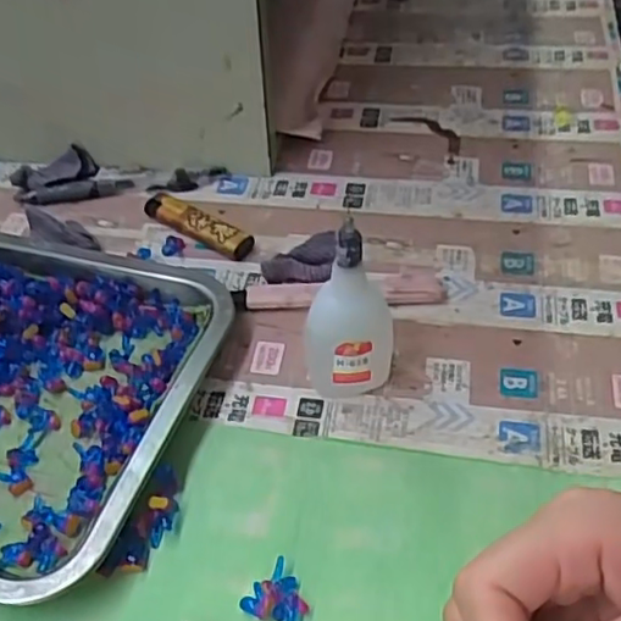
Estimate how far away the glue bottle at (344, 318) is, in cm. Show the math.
Opposite edges: (349, 216), (348, 397)
True size: about 8.9 cm
Size in the image = sqrt((349 - 348)^2 + (397 - 216)^2) = 181 px
Focal length: about 740 px
Depth = focal length * true size / size in the image = 740 * 8.9 / 181 = 36.4 cm
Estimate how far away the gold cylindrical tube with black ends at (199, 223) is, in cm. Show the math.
Opposite edges: (147, 199), (251, 252)
True size: about 7.4 cm
Size in the image = sqrt((251 - 147)^2 + (252 - 199)^2) = 117 px
Depth = focal length * true size / size in the image = 740 * 7.4 / 117 = 46.8 cm
